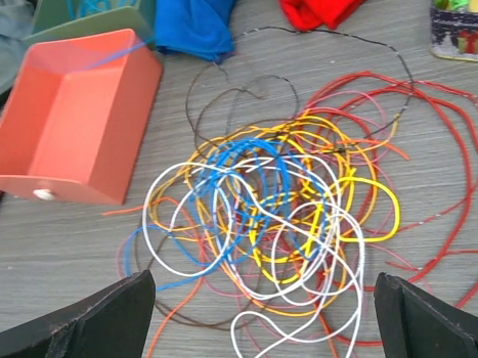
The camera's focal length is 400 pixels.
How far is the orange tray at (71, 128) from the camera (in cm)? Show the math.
Actual span ≈ 20.8 cm
Edges: (46, 199), (94, 35)
Apparent span = √((94 − 46)² + (199 − 35)²) = 171 px
Depth = focal length × actual span / apparent span = 400 × 20.8 / 171 = 48.7 cm
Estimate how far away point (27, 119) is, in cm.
52.3
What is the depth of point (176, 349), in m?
0.38
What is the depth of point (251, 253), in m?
0.37
